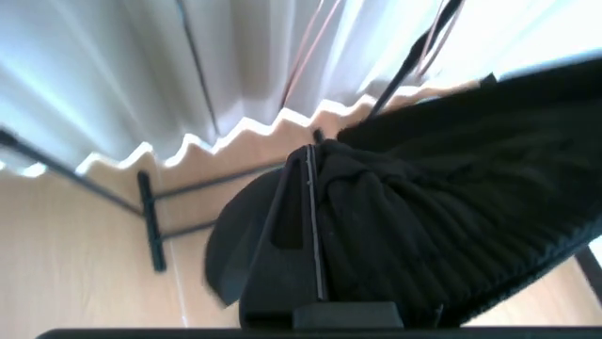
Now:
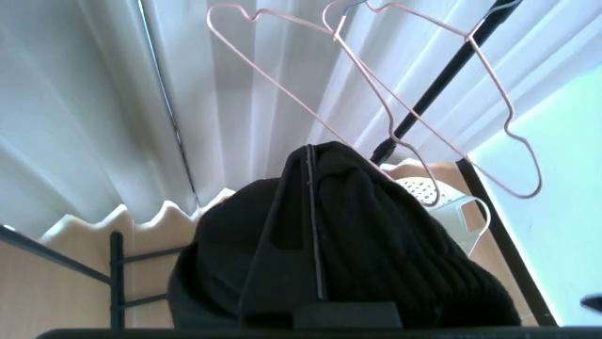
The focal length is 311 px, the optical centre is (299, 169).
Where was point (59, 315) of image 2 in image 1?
[103, 249]
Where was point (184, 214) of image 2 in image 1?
[206, 148]
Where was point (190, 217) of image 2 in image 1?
[212, 152]
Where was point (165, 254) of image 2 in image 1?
[192, 189]
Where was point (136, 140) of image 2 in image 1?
[152, 67]
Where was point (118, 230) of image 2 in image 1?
[144, 168]
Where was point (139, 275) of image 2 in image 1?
[171, 211]
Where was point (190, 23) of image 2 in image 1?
out of view
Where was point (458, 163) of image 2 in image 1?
[482, 82]
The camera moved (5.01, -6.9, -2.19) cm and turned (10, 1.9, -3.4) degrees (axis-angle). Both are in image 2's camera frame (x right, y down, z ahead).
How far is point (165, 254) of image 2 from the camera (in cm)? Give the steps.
In image 1: (192, 189)
Lens distortion: small
Corrected for the turn = (192, 189) rotated by (-10, -1.9, 3.4) degrees = (175, 238)
Disparity in y = 238 - 254 = -16 px
Pixels from centre = 238 - 169 = 69 px
Depth = (focal length * move down - pixels from centre * move ahead) / disparity = (311 * (-6.9) - 69 * (-2.19)) / (-16) = (-2145.9 - (-151.11)) / (-16) = -1994.79 / (-16) = 124.7 cm
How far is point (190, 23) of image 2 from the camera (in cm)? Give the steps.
In image 1: out of view, so can't triangulate
Depth ~ 56.7 cm
